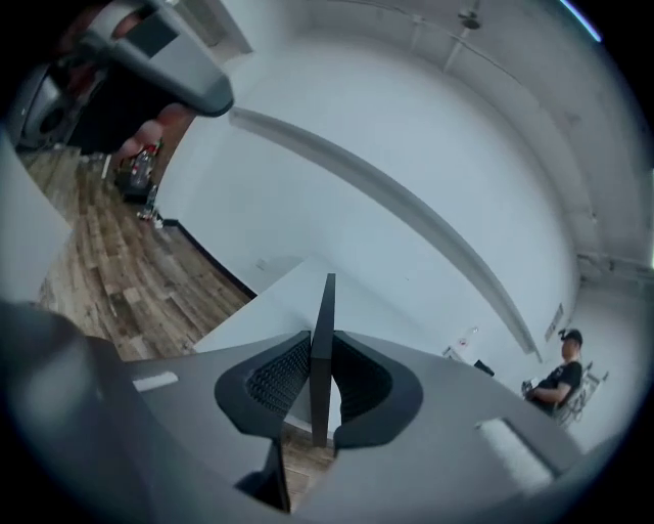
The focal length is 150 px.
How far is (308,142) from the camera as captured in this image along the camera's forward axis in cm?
105.1

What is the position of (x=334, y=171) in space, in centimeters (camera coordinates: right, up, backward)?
(5.7, 65.6, -106.2)

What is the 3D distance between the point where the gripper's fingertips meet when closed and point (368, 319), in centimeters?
51.3

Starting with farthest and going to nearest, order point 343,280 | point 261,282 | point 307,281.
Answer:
1. point 261,282
2. point 343,280
3. point 307,281

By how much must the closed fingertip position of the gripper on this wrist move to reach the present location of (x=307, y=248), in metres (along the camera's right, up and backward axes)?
(-0.143, 0.136, -1.043)

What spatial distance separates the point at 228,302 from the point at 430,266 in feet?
5.234

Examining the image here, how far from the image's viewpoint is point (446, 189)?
0.877 m

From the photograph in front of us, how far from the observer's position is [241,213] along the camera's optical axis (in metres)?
1.185

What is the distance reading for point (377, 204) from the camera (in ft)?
3.457

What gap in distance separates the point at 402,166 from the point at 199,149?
6.484 ft

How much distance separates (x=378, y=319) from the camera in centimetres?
61.9

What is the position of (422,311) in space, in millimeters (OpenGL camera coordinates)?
(773, -425, -1099)

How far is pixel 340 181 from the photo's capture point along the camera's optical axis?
41.94 inches

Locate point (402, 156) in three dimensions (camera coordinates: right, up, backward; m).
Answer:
(0.521, 0.715, -0.893)

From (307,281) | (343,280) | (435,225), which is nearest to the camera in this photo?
(307,281)

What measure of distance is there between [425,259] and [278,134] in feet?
5.154

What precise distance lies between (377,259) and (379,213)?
33.5 centimetres

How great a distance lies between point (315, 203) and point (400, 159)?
2.243 ft

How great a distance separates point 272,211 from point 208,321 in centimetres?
92.1

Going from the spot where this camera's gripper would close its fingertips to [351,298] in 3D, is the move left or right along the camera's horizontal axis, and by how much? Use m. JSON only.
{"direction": "right", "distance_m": 0.113}

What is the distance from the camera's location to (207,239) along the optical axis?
125.5 centimetres

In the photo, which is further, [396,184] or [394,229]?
[394,229]

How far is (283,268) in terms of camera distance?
3.913ft

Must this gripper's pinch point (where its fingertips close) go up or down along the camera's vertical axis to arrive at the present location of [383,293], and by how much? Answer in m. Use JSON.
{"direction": "down", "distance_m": 0.206}

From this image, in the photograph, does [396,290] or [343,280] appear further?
[396,290]

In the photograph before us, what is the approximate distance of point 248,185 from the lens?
3.774 ft
